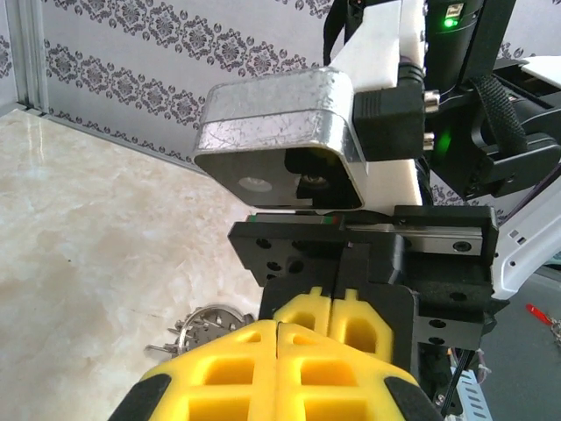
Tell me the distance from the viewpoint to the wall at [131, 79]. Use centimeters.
65.3

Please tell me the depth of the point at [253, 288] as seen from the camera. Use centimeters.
48.2

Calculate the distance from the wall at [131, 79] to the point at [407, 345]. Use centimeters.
69.9

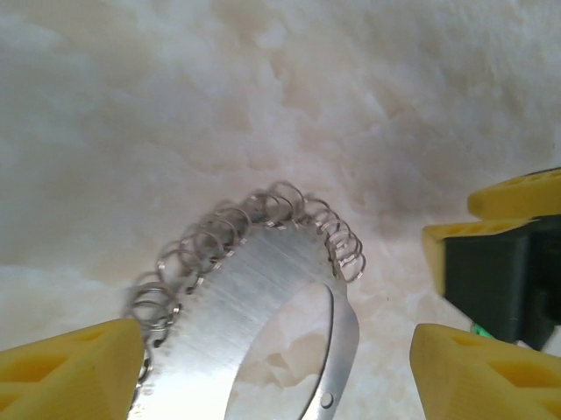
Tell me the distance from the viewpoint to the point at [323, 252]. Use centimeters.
21.9

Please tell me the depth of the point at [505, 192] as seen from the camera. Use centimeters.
21.3

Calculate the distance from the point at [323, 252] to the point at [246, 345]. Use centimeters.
7.3

